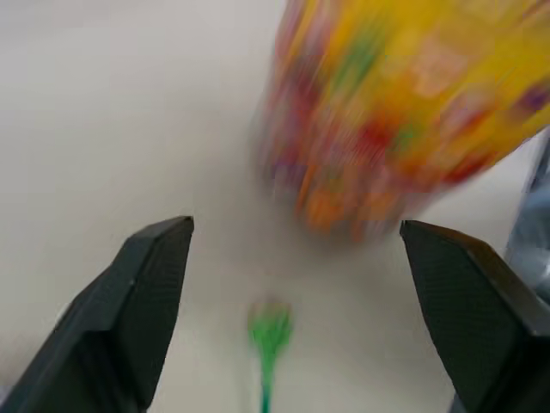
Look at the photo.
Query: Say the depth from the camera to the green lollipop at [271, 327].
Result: 18.9 centimetres
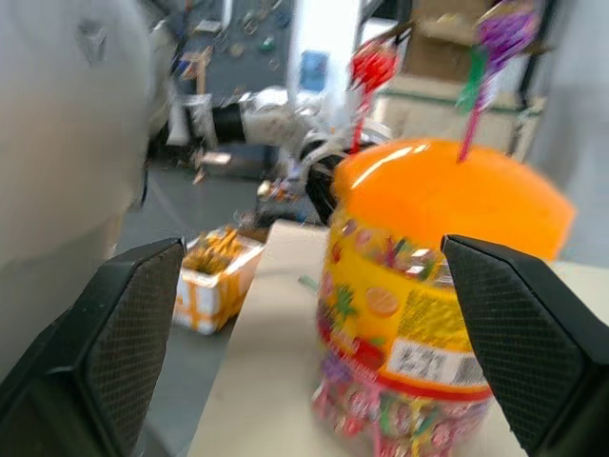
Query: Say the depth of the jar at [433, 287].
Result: 19.4 centimetres
